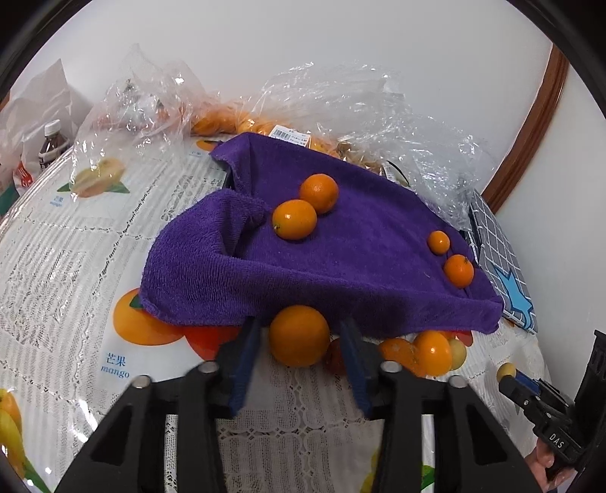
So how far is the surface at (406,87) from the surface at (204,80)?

39.6 centimeters.

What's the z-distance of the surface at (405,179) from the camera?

32.9 centimeters.

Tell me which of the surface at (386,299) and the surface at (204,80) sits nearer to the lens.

The surface at (386,299).

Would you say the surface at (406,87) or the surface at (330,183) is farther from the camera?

The surface at (406,87).

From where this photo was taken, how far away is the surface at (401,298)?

14.5 centimeters.

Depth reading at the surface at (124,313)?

10.2 centimeters.

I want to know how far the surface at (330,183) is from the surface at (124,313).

19.6 centimeters.

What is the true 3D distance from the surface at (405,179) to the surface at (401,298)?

26.3 centimeters.

